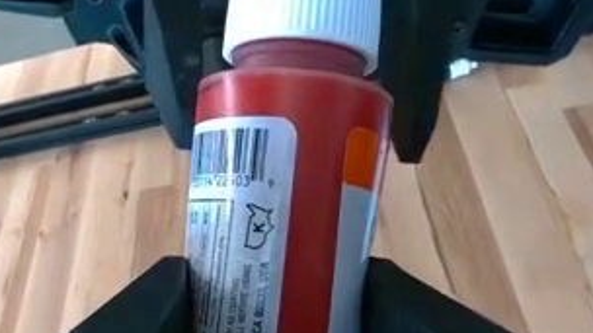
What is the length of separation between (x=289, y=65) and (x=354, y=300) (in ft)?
0.123

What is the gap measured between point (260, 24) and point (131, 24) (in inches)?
3.00

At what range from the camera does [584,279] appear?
458 millimetres

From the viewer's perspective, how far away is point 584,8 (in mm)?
192

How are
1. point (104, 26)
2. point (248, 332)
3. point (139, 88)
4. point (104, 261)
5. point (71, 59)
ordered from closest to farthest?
point (248, 332), point (104, 26), point (104, 261), point (139, 88), point (71, 59)

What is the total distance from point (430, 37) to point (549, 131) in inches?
18.02

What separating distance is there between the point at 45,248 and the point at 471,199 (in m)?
0.381

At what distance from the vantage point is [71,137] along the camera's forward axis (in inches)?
26.20

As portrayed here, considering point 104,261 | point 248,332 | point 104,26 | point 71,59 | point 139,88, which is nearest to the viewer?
point 248,332

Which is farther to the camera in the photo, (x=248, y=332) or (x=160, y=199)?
(x=160, y=199)

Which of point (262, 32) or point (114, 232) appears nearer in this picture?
point (262, 32)

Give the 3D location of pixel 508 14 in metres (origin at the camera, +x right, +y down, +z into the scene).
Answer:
(0.063, -0.046, 0.199)

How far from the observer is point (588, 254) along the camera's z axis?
1.542 ft

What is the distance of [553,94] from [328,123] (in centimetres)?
53.8

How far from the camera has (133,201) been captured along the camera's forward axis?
59.2 cm

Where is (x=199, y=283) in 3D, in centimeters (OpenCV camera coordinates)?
(-1.5, 1.8, 9.6)

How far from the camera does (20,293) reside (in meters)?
0.542

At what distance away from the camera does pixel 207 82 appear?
0.101 metres

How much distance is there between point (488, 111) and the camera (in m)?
0.584

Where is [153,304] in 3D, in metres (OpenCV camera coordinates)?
(-0.019, 0.018, 0.082)

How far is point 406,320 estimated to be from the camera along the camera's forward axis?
86 mm

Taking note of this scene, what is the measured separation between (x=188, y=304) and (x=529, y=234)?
440 mm

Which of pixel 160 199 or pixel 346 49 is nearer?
pixel 346 49
